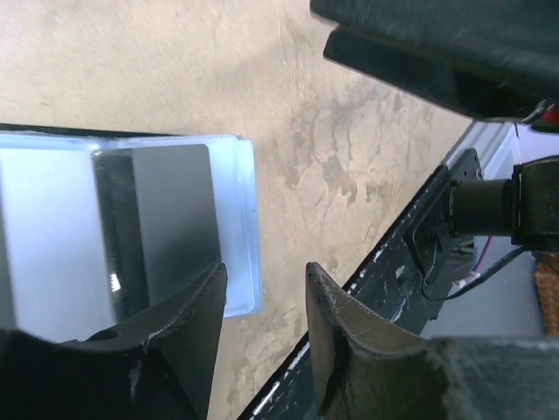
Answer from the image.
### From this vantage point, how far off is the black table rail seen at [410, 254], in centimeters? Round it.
35 centimeters.

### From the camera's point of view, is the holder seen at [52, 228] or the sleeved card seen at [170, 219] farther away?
The sleeved card.

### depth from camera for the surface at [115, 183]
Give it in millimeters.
161 millimeters.

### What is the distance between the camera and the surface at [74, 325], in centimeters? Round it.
15 centimeters.

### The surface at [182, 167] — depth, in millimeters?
172 millimeters.

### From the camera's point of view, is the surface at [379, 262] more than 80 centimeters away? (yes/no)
No.

